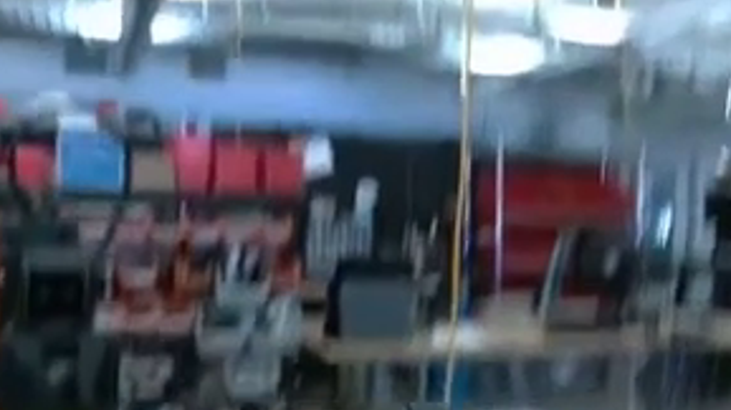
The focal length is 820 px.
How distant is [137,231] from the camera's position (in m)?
2.30

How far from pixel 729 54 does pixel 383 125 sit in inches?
83.28

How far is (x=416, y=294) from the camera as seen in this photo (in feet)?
8.08

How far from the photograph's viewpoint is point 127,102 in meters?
4.21

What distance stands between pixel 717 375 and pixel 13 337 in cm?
469.6

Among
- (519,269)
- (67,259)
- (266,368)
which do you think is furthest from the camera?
(519,269)

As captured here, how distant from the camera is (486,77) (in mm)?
4701

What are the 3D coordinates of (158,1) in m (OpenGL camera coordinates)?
(-1.032, 0.996, -4.108)

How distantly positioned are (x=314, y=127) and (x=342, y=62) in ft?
1.25

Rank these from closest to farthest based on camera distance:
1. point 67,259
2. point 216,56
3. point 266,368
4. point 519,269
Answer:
point 67,259 < point 266,368 < point 216,56 < point 519,269

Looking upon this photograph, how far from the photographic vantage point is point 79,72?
417.1 centimetres

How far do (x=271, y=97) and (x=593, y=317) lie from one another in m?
2.14

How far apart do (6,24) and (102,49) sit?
1.589ft

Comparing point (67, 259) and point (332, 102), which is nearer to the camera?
point (67, 259)

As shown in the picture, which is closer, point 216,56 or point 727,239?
point 216,56

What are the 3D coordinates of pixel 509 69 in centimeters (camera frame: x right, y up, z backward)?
(79.3, 74.1, -471.4)

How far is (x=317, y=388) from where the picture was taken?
4.11 meters

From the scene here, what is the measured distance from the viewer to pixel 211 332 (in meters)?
2.33

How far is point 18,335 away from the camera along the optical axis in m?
0.53

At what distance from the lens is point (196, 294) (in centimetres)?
233.0

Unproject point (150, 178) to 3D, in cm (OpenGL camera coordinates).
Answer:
(-61.4, 7.3, -231.7)

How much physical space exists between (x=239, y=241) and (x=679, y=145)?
11.061 feet
